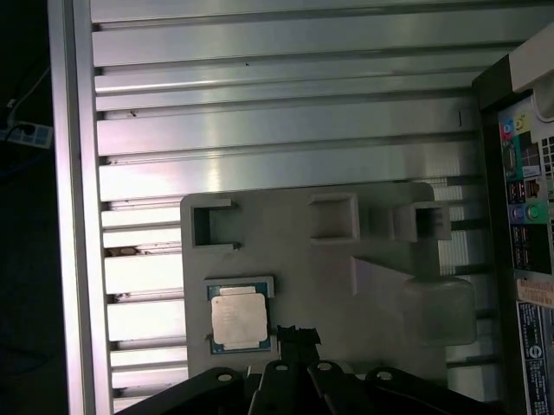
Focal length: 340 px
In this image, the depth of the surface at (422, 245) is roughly 294 mm.
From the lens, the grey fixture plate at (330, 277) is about 289 mm away.
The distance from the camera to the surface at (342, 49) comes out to 304 mm.
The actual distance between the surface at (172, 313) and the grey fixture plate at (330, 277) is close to 137 mm.
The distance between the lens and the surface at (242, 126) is 299 mm.
